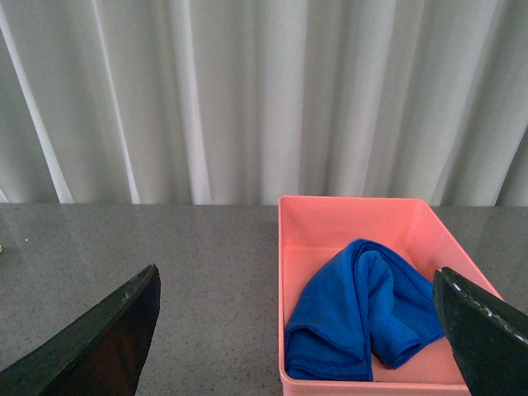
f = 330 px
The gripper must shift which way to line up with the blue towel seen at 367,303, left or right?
My answer: right.
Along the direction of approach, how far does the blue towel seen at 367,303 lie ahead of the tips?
Close to 8.4 inches.
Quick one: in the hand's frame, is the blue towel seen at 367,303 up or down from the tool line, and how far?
Shift 9.5 inches down.
